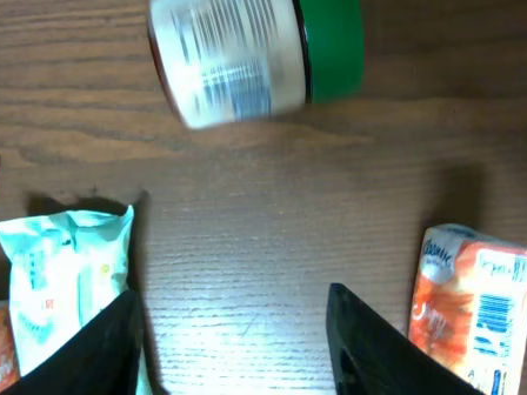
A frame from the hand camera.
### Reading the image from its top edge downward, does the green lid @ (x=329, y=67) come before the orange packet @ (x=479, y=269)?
yes

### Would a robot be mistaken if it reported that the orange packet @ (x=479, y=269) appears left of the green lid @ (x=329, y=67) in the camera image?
yes

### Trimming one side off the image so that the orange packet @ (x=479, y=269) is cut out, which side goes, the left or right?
right

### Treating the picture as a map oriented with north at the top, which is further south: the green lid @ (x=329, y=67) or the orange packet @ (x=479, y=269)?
the orange packet

